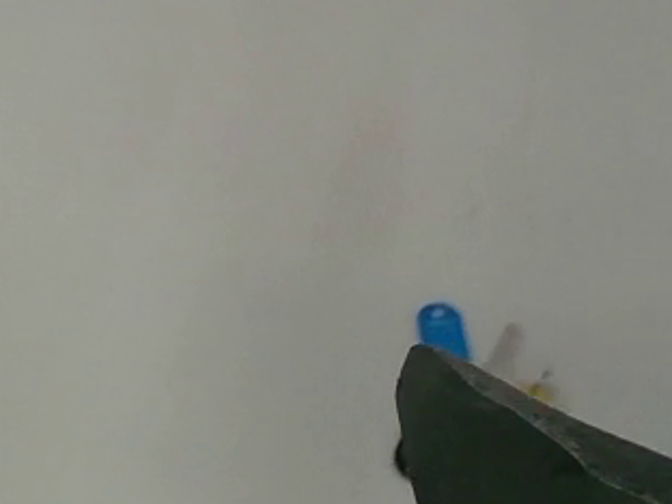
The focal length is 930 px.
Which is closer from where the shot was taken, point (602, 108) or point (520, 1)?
point (602, 108)

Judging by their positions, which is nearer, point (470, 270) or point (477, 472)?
point (477, 472)

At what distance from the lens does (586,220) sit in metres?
0.537

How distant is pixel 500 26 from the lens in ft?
2.067

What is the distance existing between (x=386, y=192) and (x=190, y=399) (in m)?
0.169

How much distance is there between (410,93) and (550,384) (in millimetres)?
206

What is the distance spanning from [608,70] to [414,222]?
0.173 m

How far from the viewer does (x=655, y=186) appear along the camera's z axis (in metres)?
0.555

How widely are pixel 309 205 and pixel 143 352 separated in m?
0.130

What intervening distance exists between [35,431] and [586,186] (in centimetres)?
32.8

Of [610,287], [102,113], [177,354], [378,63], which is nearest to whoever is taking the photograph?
[177,354]

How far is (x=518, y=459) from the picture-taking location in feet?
0.367

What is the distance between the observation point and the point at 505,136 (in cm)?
57.2

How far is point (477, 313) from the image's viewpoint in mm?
495

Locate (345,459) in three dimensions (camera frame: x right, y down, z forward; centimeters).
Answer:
(0.3, 9.7, 44.1)

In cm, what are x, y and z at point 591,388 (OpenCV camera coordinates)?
(11.7, 6.5, 47.4)

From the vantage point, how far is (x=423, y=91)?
590mm

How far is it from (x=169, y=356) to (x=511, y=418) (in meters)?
0.367

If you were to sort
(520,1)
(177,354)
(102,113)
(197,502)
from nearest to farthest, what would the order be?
(197,502), (177,354), (102,113), (520,1)

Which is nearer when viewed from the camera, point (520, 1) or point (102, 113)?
point (102, 113)

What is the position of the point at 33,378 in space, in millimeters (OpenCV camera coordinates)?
(-153, 64, 451)

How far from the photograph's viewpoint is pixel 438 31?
624 millimetres

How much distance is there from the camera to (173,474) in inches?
16.85
